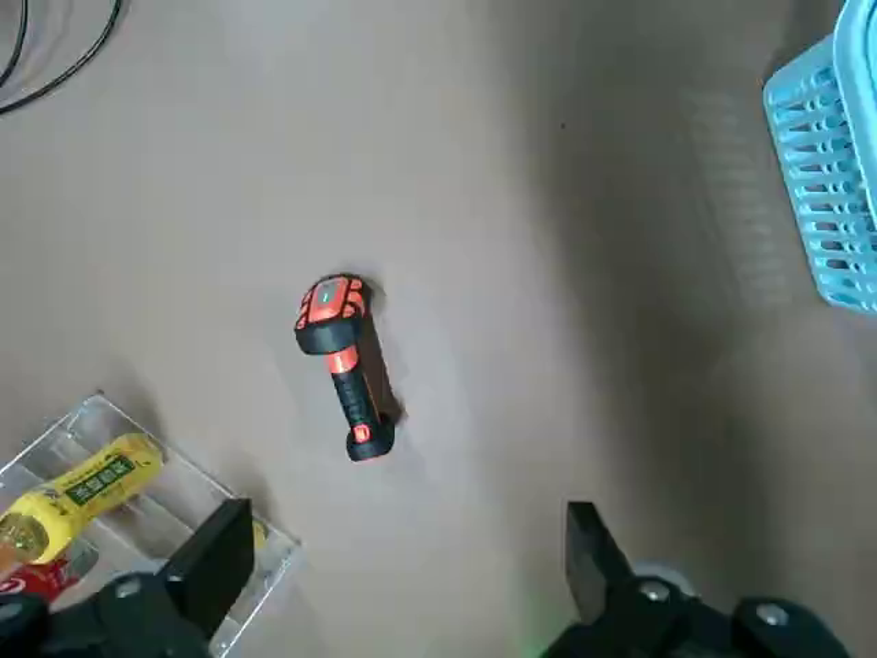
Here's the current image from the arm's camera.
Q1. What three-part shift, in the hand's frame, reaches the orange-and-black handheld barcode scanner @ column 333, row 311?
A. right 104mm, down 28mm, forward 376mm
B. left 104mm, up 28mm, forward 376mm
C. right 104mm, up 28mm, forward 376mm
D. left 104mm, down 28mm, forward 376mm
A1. B

